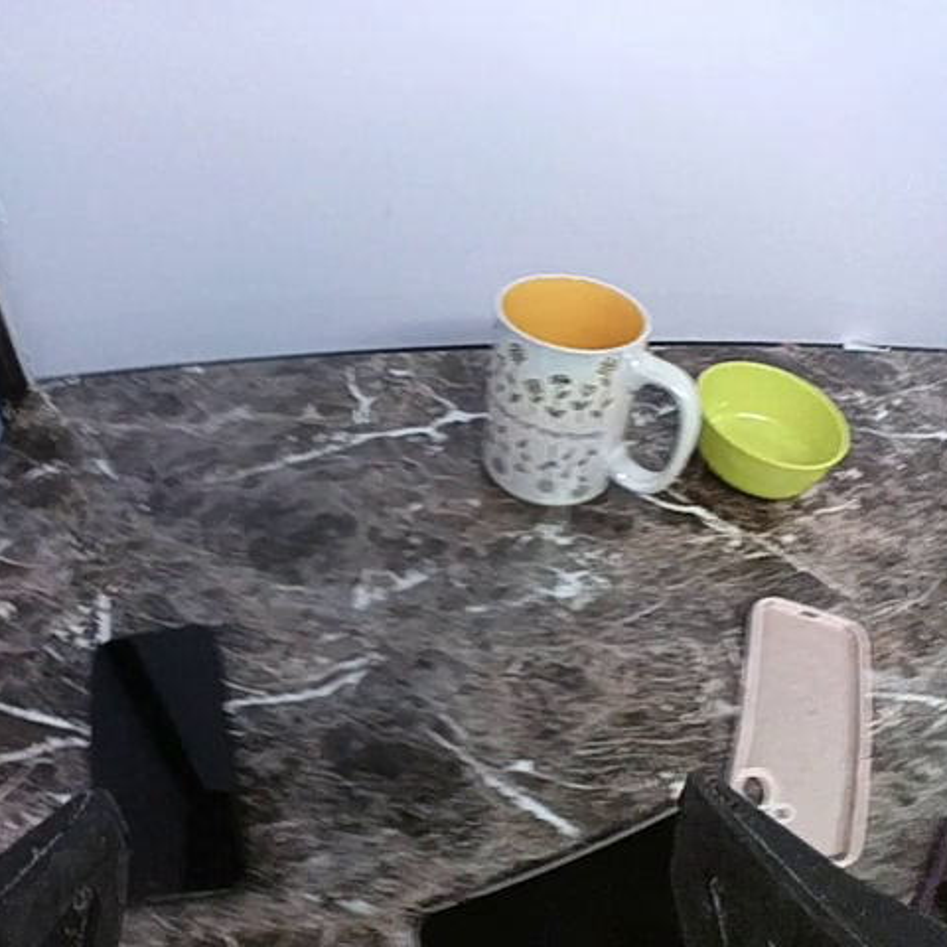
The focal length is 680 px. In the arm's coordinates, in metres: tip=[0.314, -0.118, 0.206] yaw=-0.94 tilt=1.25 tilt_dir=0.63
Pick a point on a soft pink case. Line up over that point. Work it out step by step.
Soft pink case: at (803, 740)
Spot straight below the gripper: below the image
Offset right in the image ≈ 0.207 m
Offset up in the image ≈ 0.087 m
Image right, in the arm's axes = (cos(yaw), sin(yaw)) = (cos(-0.94), sin(-0.94)) = (0.590, -0.808)
Image up, in the arm's axes = (-sin(yaw), cos(yaw)) = (0.808, 0.590)
Move = offset right × image right + offset up × image up = 0.207 × (0.590, -0.808) + 0.087 × (0.808, 0.590) = (0.192, -0.116) m
Target = tip + move = (0.314, -0.118) + (0.192, -0.116) = (0.506, -0.234) m
Distance to move = √(0.192² + (-0.116)²) = 0.224 m
Lined up already (within 0.02 m)? 0.224 ≥ 0.02, so no
